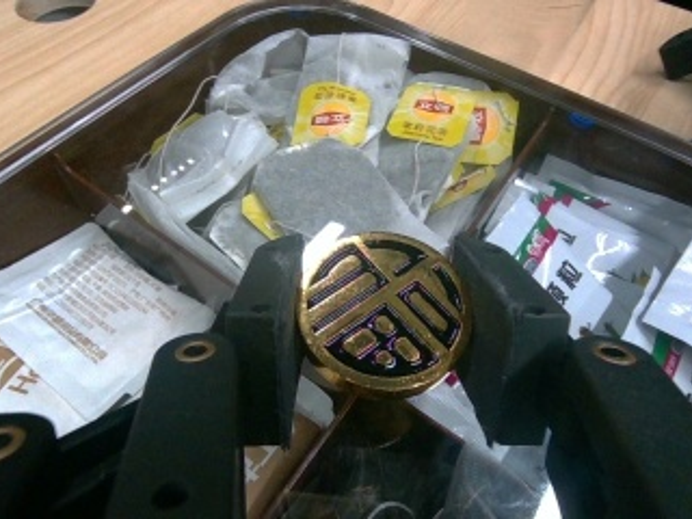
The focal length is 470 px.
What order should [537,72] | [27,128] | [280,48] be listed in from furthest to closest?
[537,72] → [27,128] → [280,48]

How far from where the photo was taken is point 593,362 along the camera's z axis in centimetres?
6.7

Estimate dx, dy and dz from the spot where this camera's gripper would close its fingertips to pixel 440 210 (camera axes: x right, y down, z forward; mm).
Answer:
(26, -24, 50)

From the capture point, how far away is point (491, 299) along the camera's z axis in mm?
80

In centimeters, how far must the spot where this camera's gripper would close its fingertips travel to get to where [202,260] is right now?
5.3

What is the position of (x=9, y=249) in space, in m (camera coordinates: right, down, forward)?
(-0.111, -0.003, 0.151)

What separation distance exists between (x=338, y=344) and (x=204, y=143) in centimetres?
10.7

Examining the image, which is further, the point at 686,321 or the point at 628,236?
the point at 628,236

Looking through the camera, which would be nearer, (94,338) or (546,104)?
(94,338)

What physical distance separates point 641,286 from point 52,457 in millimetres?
156

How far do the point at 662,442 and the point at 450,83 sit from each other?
0.159m

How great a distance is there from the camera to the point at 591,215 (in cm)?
17.2

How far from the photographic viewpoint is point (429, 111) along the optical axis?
178 millimetres

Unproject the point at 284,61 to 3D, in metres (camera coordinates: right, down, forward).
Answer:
(-0.026, -0.082, 0.193)

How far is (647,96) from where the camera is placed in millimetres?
269

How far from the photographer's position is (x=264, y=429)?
75 millimetres

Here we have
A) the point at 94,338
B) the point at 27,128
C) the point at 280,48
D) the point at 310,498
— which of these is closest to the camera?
the point at 310,498

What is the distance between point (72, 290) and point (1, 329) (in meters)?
0.023

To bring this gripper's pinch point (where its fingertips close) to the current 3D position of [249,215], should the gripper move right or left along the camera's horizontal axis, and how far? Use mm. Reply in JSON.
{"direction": "left", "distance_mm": 36}

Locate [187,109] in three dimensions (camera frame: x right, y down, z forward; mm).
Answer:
(-63, -59, 183)

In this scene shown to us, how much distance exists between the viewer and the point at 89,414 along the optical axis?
5.05 inches

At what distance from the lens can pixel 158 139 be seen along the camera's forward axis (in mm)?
178

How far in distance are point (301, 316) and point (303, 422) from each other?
67mm

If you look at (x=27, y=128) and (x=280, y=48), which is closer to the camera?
(x=280, y=48)

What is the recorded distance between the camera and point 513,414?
76mm

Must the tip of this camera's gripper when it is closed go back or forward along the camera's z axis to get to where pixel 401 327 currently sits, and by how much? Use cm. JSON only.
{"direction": "back", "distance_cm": 3.4}
